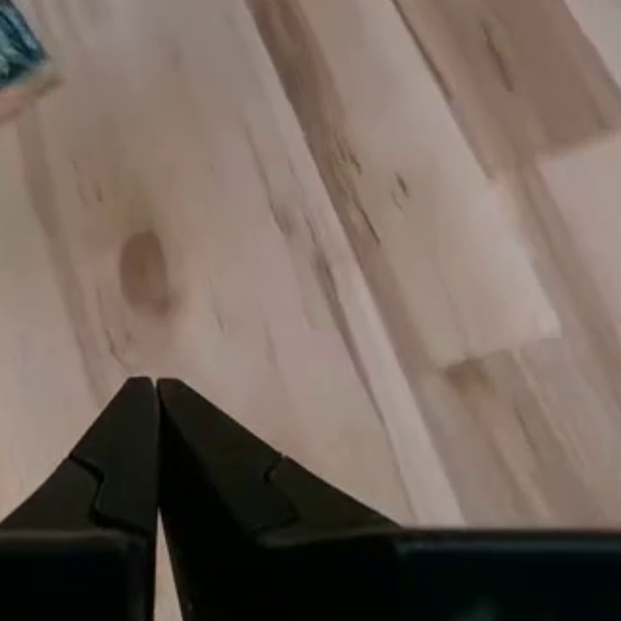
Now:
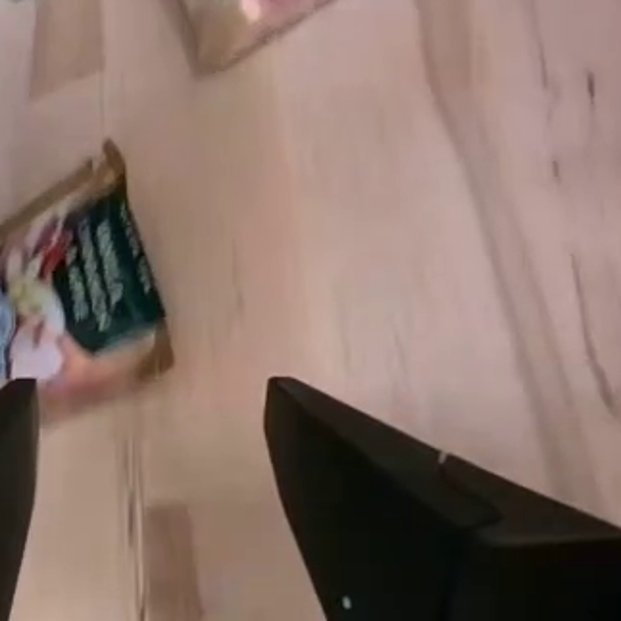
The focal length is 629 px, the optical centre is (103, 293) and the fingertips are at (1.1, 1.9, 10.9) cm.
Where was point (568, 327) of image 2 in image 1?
[96, 319]
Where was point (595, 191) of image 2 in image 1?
[101, 246]
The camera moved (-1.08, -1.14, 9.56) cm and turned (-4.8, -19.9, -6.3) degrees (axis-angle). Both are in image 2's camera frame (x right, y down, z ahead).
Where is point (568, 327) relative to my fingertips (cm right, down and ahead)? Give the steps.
Same point in image 1: (96, 319)
Lens distortion: small
Without the rotation = (96, 319) rotated by (4.8, 19.9, 6.3) degrees = (322, 277)
Disparity in x = 322 - 568 = -246 px
Pixels from centre = 322 - 103 = 219 px
Depth = (focal length × move right - pixels from centre × move ahead) / disparity = (629 × (-1.08) - 219 × 9.56) / (-246) = (-679.32 - 2093.64) / (-246) = -2772.96 / (-246) = 11.3 cm
Right of the camera = (x - centre x) × depth / focal length = (568 - 103) × 11.3 / 629 = 8.4 cm
Down from the camera = (y - centre y) × depth / focal length = (327 - 293) × 11.3 / 629 = 0.6 cm
From the fingertips = (right, down, depth) - fingertips = (8.4, 0.6, 11.3) - (1.1, 1.9, 10.9) = (7.3, -1.3, 0.4) cm
If I closed now, would that point be between the fingertips? no
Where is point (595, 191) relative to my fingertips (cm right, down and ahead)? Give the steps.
Same point in image 1: (101, 246)
Lens distortion: small
Without the rotation = (101, 246) rotated by (4.8, 19.9, 6.3) degrees = (338, 200)
Disparity in x = 338 - 595 = -257 px
Pixels from centre = 338 - 103 = 235 px
Depth = (focal length × move right - pixels from centre × move ahead) / disparity = (629 × (-1.08) - 235 × 9.56) / (-257) = (-679.32 - 2246.6) / (-257) = -2925.92 / (-257) = 11.4 cm
Right of the camera = (x - centre x) × depth / focal length = (595 - 103) × 11.4 / 629 = 8.9 cm
Down from the camera = (y - centre y) × depth / focal length = (191 - 293) × 11.4 / 629 = -1.8 cm
From the fingertips = (right, down, depth) - fingertips = (8.9, -1.8, 11.4) - (1.1, 1.9, 10.9) = (7.8, -3.7, 0.5) cm
If I closed now, would that point be between the fingertips? no
